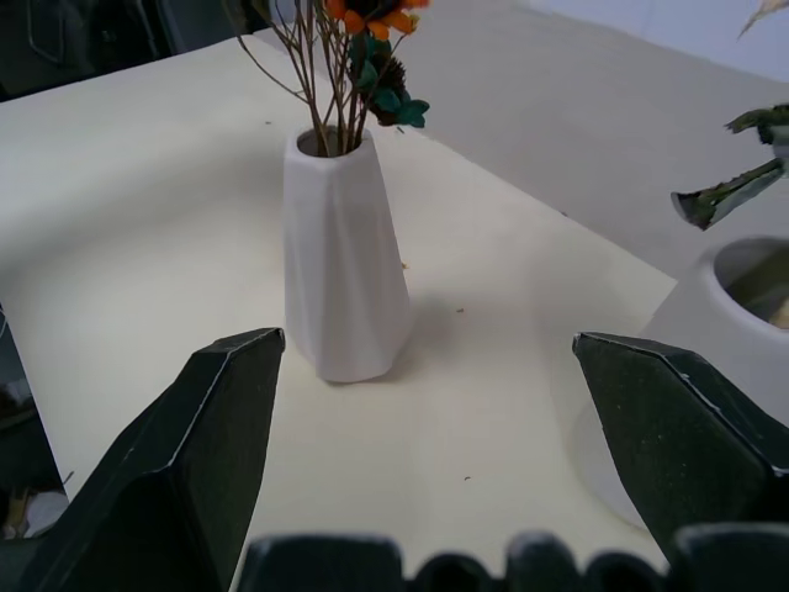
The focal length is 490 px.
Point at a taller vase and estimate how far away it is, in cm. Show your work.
Location: (347, 295)
Edge pixels: (285, 257), (398, 254)
Size in pixels = sqrt((398 - 285)**2 + (257 - 254)**2) = 113 px
Real size ~ 5.9 cm
Depth = focal length * real size / size in pixels = 490 * 5.9 / 113 = 25.6 cm
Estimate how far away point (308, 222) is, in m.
0.23
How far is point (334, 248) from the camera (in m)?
0.23
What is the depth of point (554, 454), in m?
0.27
